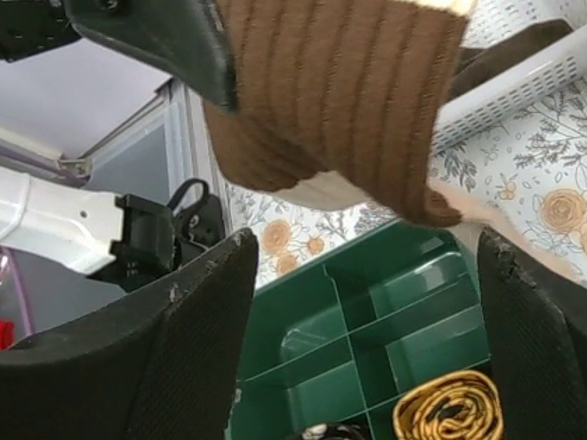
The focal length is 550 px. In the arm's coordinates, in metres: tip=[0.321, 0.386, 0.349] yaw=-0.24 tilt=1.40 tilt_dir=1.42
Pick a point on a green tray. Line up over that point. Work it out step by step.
Green tray: pixel (362, 344)
Where the gripper would land: (578, 386)
Error right in the picture ≈ -0.154 m
Error up in the picture ≈ 0.036 m
Picture right, in the arm's axes = (cos(yaw), sin(yaw)) = (cos(-0.24), sin(-0.24)) = (0.971, -0.238)
Picture up, in the arm's axes = (-sin(yaw), cos(yaw)) = (0.238, 0.971)
Move = error right × picture right + error up × picture up = -0.154 × (0.971, -0.238) + 0.036 × (0.238, 0.971) = (-0.141, 0.072) m
Goal = tip + move = (0.321, 0.386) + (-0.141, 0.072) = (0.180, 0.458) m
Length of the move = √((-0.141)² + 0.072²) = 0.158 m
Lined up to begin with (within 0.02 m)? 0.158 ≥ 0.02, so no
